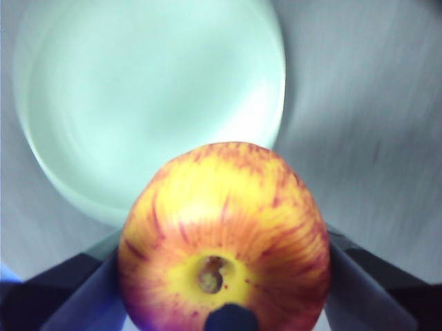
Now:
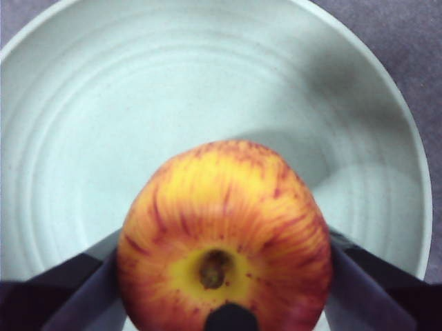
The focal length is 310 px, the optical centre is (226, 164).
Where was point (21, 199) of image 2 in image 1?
[58, 110]
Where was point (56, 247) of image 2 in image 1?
[82, 135]
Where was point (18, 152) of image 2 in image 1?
[54, 83]
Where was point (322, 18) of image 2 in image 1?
out of view
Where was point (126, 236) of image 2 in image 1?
on the gripper
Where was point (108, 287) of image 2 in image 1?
on the gripper
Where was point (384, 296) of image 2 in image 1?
on the gripper
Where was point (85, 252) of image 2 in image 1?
on the gripper
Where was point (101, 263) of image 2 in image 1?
on the gripper
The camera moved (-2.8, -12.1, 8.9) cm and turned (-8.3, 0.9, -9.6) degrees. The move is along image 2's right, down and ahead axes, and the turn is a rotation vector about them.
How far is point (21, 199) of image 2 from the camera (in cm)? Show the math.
In image 1: (58, 110)
Lens distortion: small
Without the rotation = (58, 110) rotated by (8.3, -0.9, 9.6) degrees = (60, 32)
Shift in y = 32 − 199 = -167 px
Pixels from centre = 32 − 164 = -132 px
Depth = (focal length × move down − pixels from centre × move ahead) / shift = (310 × (-12.1) − (-132) × 8.9) / (-167) = (-3751 − (-1174.8)) / (-167) = -2576.2 / (-167) = 15.4 cm
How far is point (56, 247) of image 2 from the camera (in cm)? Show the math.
In image 1: (82, 135)
Lens distortion: small
Without the rotation = (82, 135) rotated by (8.3, -0.9, 9.6) degrees = (83, 63)
Shift in y = 63 − 247 = -184 px
Pixels from centre = 63 − 164 = -101 px
Depth = (focal length × move down − pixels from centre × move ahead) / shift = (310 × (-12.1) − (-101) × 8.9) / (-184) = (-3751 − (-898.9)) / (-184) = -2852.1 / (-184) = 15.5 cm
